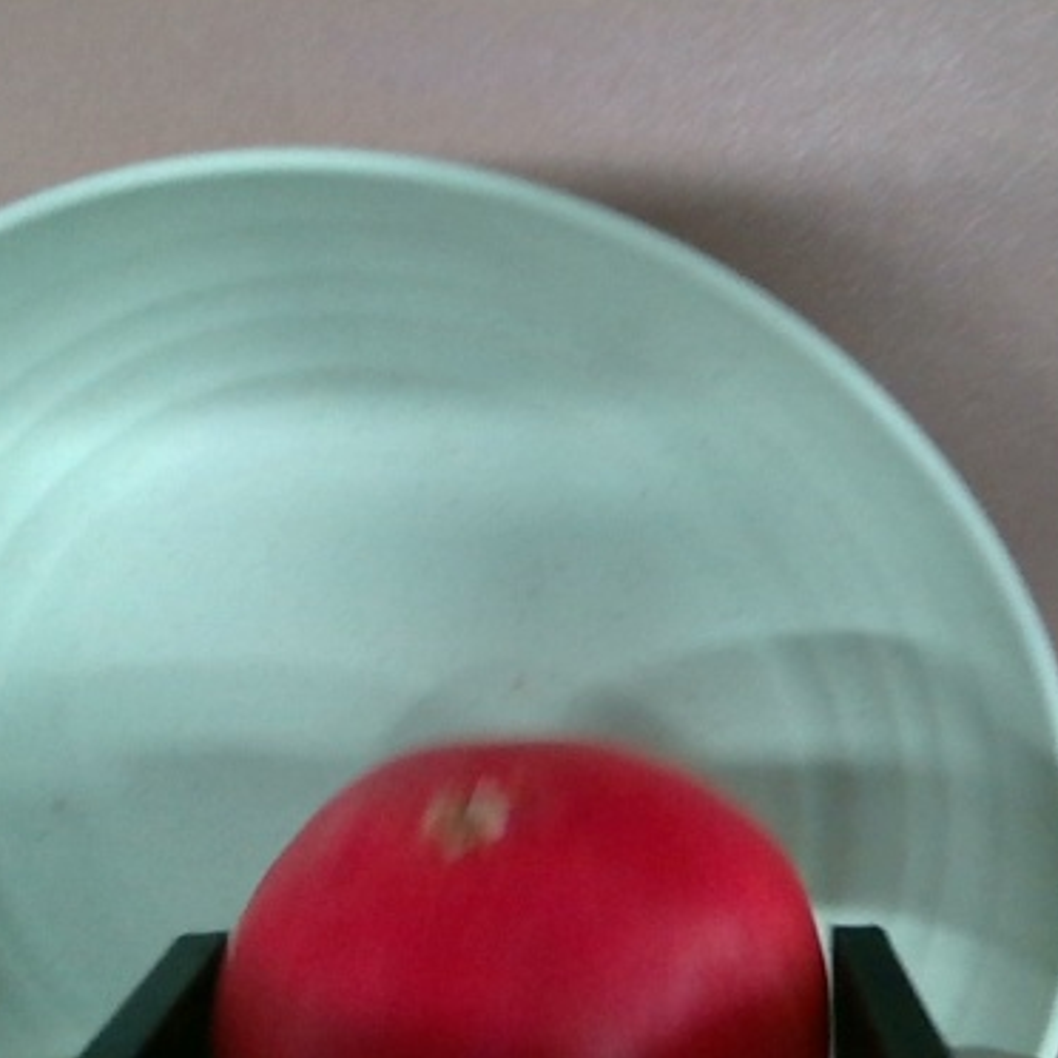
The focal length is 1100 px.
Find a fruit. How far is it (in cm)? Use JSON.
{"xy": [521, 1013], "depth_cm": 10.2}
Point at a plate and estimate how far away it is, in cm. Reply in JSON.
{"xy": [231, 476], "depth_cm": 17.5}
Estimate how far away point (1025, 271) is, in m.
0.162
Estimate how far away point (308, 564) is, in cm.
17.9
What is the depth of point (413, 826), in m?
0.116
